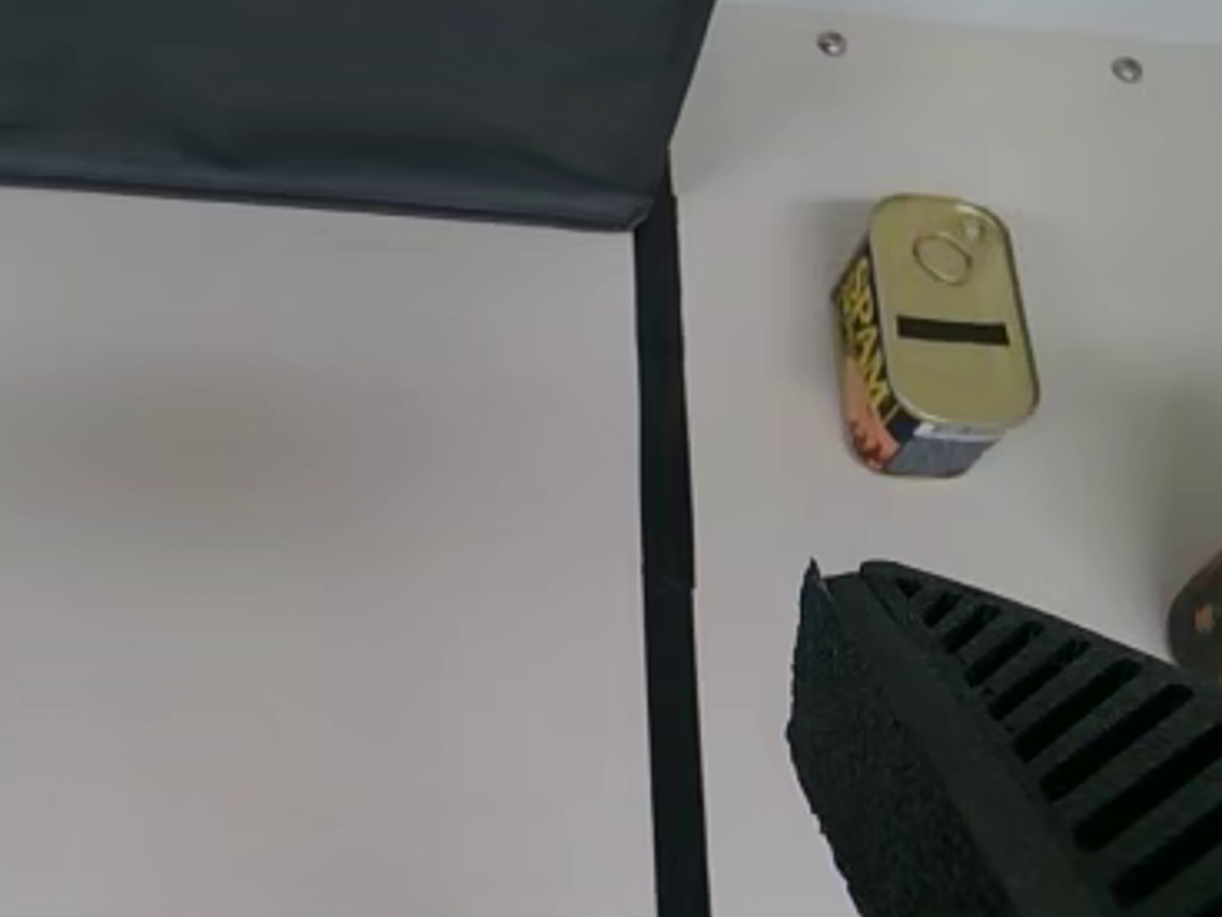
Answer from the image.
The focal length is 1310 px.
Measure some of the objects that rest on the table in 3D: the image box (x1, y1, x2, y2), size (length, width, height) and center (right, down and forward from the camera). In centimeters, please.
1. rectangular spam can: [833, 196, 1039, 475], [10.4, 6.1, 4.6], [11.7, -4.2, 52.0] cm

